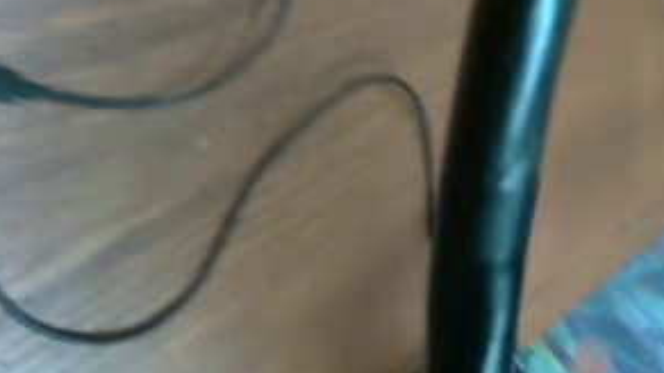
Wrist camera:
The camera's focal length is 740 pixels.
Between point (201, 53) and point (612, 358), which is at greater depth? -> point (612, 358)
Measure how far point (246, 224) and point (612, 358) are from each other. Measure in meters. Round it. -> 0.83m
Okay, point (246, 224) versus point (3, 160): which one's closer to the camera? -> point (3, 160)
